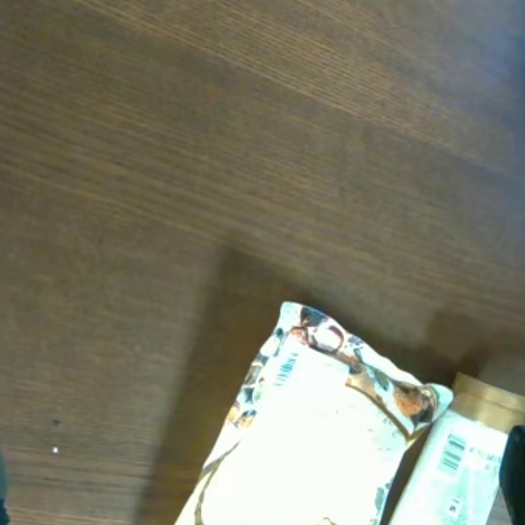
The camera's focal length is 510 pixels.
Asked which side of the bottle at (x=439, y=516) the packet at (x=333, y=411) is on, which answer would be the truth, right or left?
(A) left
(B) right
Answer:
(A) left
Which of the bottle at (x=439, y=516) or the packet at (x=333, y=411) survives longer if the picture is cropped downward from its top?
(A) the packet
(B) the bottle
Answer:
(B) the bottle
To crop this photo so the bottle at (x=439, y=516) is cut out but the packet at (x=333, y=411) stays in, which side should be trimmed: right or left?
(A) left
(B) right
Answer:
(B) right
